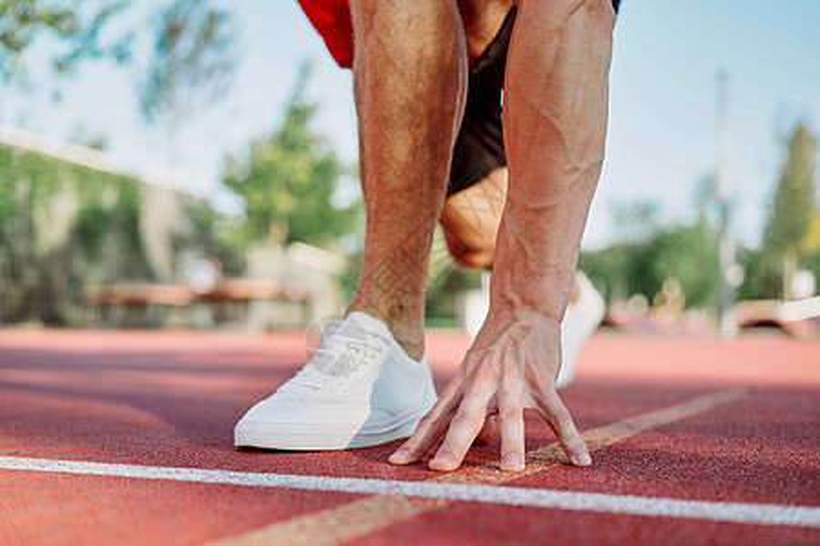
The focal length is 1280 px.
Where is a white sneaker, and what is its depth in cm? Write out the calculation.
Pixel: (345, 394)
Endpoints: (234, 441), (425, 359)
Size in the image = sqrt((425 - 234)**2 + (441 - 359)**2) = 208 px
True size ~ 20.0 cm
Distance from the camera = focal length * true size / size in the image = 1280 * 20.0 / 208 = 123.1 cm
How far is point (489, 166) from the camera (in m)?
1.65
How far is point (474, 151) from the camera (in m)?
1.63
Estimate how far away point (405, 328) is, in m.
1.30
